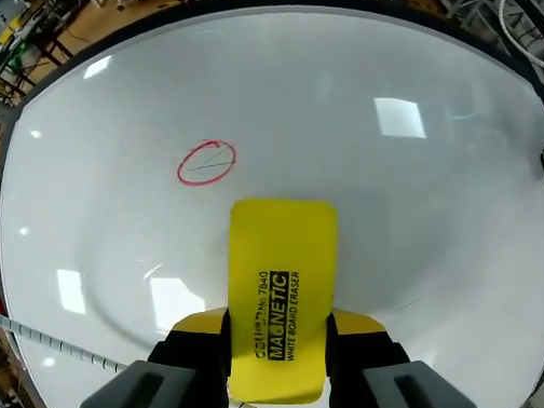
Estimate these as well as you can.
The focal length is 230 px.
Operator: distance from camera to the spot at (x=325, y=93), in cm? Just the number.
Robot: 13.6
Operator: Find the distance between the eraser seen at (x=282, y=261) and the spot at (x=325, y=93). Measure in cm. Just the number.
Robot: 11.2
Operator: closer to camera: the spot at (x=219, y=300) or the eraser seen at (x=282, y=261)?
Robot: eraser seen at (x=282, y=261)
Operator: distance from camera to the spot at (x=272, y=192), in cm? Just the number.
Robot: 12.9
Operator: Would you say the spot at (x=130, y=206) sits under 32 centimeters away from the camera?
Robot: yes
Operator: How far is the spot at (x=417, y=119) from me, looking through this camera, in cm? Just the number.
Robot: 13.1
